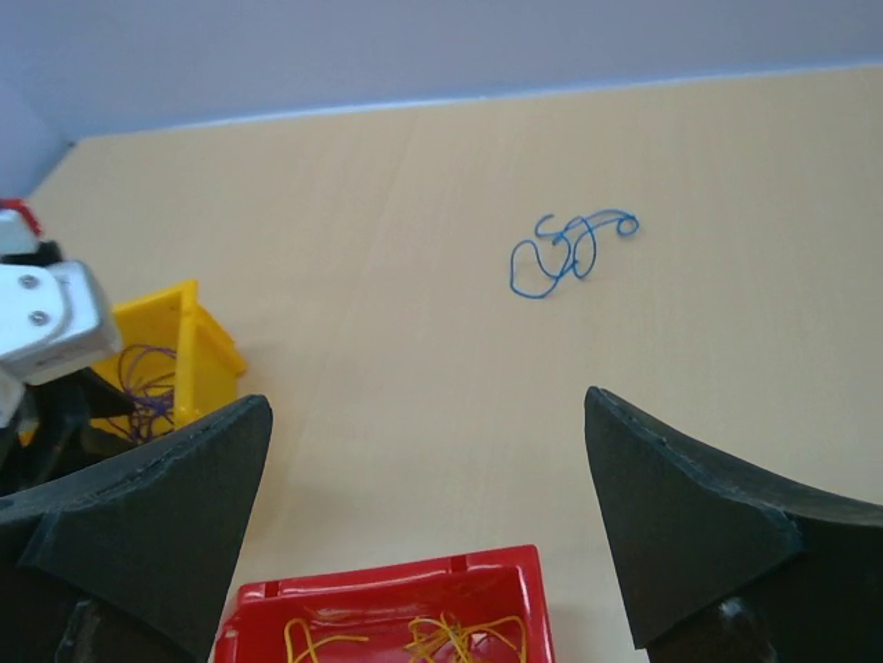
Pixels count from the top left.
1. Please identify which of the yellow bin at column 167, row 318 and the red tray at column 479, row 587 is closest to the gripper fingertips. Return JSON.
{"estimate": "red tray"}
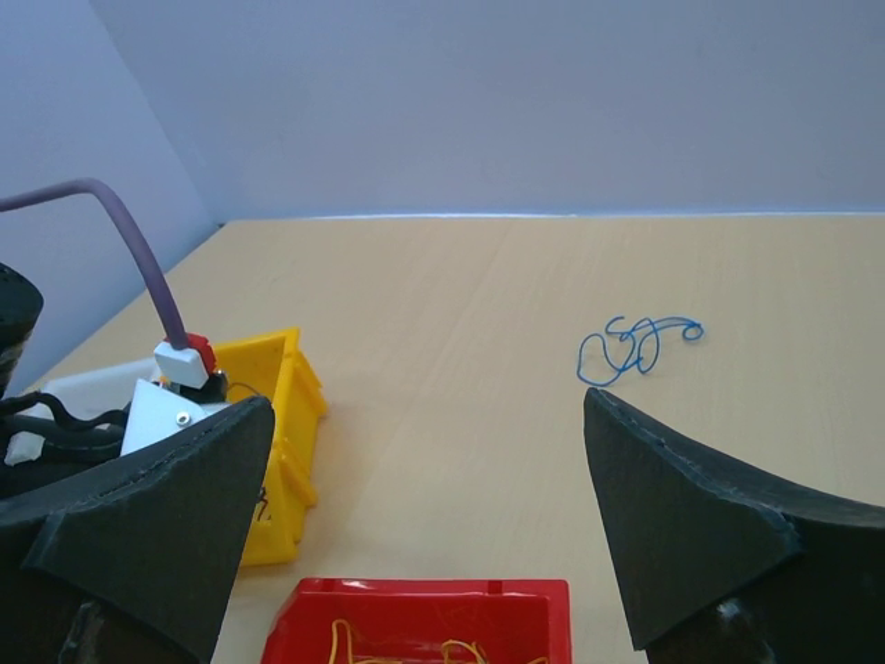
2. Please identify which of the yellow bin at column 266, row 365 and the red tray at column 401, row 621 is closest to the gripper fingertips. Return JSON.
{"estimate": "red tray"}
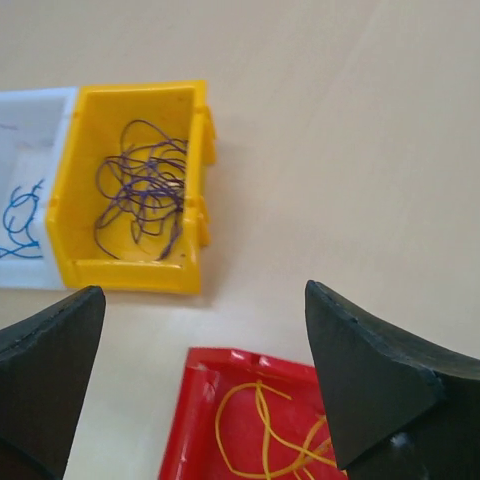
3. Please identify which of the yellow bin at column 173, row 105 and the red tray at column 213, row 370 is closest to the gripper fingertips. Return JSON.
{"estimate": "red tray"}
